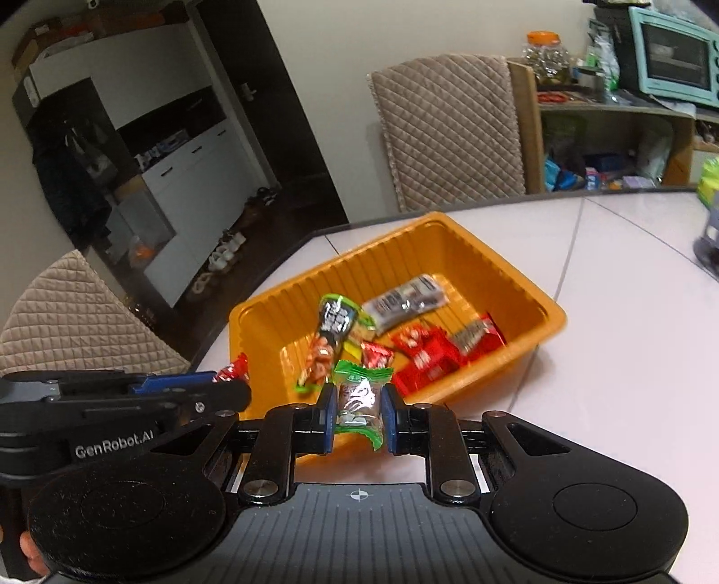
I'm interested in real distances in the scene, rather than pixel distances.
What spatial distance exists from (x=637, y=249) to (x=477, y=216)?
0.24 metres

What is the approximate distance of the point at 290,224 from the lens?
2.40m

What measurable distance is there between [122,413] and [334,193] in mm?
2589

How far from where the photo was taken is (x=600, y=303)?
0.29 meters

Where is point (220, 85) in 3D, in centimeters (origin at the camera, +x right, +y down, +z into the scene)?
(-122.6, -197.2, 227.6)

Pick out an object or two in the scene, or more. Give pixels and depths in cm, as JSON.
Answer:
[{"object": "green candy", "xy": [358, 400], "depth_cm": 13.5}]

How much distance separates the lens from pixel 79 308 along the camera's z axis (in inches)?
25.50

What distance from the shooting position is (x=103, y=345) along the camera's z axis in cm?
70.5

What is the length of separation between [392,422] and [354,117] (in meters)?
1.30

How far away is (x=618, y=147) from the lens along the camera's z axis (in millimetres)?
916

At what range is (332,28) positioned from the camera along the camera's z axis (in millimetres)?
877

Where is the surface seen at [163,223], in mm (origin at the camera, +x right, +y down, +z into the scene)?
(-1296, -567, 1888)

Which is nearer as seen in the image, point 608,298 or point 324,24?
point 608,298

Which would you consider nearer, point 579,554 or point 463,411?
point 579,554

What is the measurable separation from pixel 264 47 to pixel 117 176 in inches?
62.56

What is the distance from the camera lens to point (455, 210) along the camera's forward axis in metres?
0.50

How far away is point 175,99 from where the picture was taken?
190.1 cm

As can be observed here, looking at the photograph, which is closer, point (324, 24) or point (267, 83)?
point (324, 24)
